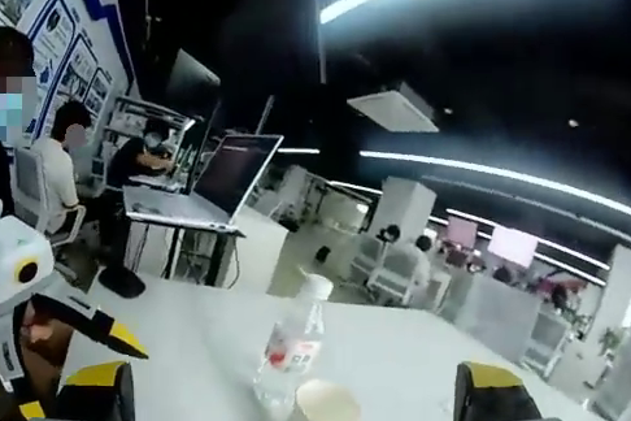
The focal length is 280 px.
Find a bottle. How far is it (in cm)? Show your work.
Location: (294, 344)
Edge pixels: (272, 330), (317, 352)
Apparent size = sqrt((317 - 272)^2 + (352 - 330)^2) = 50 px
True size: about 5.6 cm
Distance = focal length * true size / apparent size = 280 * 5.6 / 50 = 31.4 cm
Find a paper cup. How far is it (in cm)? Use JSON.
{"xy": [325, 415], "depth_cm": 21.4}
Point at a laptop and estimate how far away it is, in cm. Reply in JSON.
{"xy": [242, 156], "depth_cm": 71.1}
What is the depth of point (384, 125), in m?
3.598
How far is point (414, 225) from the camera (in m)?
4.875
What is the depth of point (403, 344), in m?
0.641
